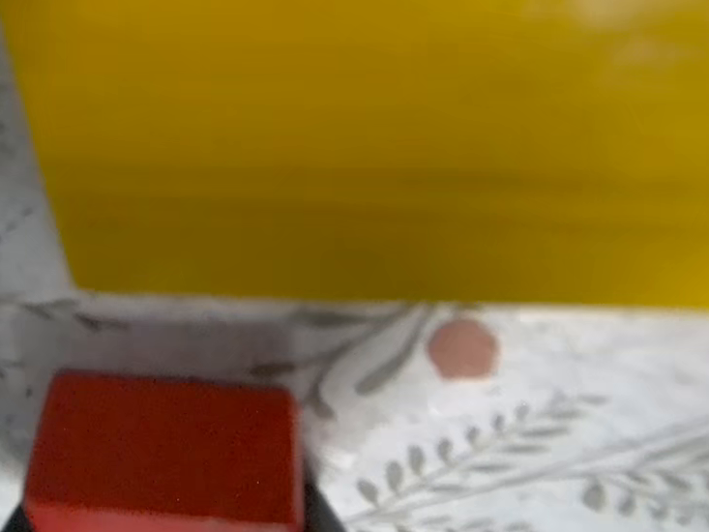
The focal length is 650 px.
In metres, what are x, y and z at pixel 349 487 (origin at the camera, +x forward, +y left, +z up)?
(0.100, 0.002, -0.028)

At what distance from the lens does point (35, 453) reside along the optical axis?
0.234ft

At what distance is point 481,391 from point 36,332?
51 millimetres

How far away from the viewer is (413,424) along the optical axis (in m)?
0.088

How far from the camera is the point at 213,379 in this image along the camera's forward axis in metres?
0.079

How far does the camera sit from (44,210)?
2.25 inches

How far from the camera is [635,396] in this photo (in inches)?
3.32

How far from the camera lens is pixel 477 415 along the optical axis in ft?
0.283

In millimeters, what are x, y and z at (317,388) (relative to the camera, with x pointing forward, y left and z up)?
(81, 5, -13)

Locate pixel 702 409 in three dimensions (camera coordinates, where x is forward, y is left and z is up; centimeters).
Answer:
(8.6, -3.6, -1.3)

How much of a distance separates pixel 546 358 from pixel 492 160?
0.045 meters

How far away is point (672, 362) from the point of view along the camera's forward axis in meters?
0.080

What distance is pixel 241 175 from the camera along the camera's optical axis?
3.7cm

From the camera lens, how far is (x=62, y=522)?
7.2 cm

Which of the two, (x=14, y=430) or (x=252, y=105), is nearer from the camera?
(x=252, y=105)

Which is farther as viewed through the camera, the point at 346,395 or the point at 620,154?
the point at 346,395

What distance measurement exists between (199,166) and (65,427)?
50 millimetres

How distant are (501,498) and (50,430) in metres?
0.061

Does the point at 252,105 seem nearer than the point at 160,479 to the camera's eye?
Yes

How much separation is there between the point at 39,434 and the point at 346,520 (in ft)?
0.170
